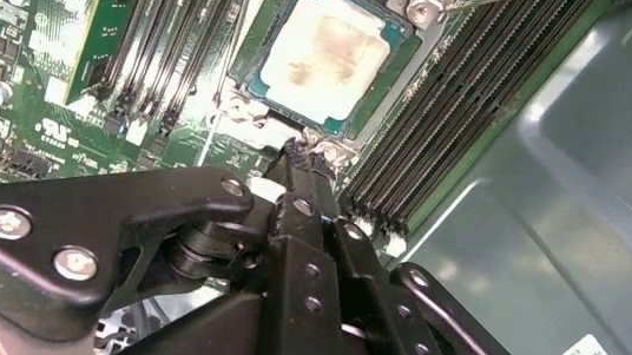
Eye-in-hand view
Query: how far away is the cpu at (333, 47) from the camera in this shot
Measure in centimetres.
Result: Looks like 18.8 centimetres.
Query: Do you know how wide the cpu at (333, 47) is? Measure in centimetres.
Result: The cpu at (333, 47): about 4.3 centimetres.
